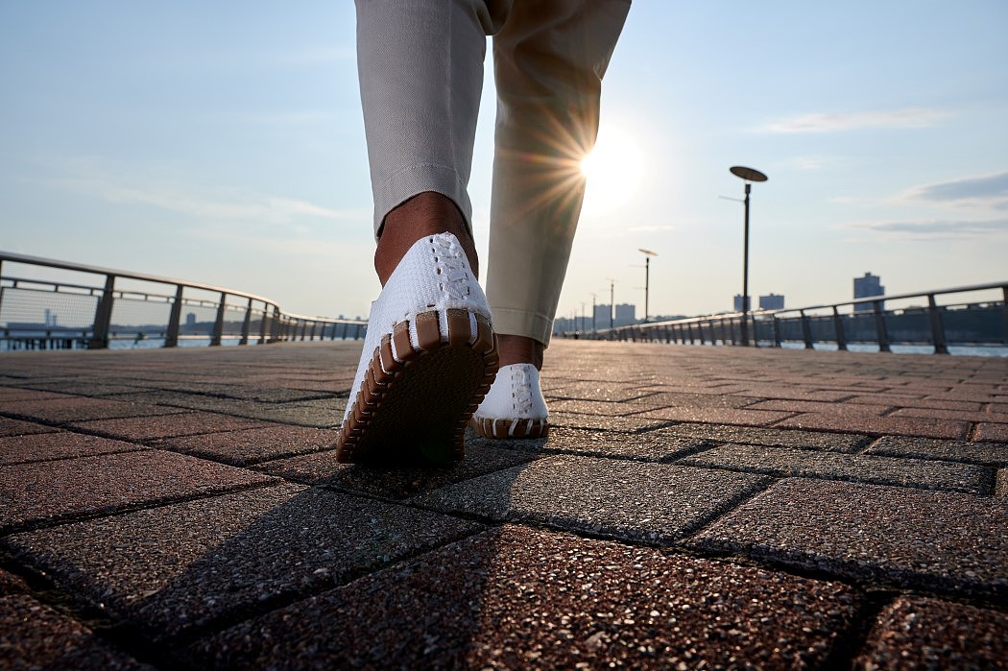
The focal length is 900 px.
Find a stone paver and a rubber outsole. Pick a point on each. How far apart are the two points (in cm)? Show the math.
Stone paver: pixel (600, 495), depth ≈ 61.2 cm
Rubber outsole: pixel (420, 392), depth ≈ 62.9 cm
Difference in the image plane ≈ 14.2 cm
Depth difference = 62.9 - 61.2 = 1.7 cm
Straight-line distance = sqrt(difference in the image plane^2 + depth difference^2) = sqrt(14.2^2 + 1.7^2) = 14.3 cm
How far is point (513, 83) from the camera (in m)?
0.894
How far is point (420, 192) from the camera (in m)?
0.663
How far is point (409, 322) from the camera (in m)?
0.591
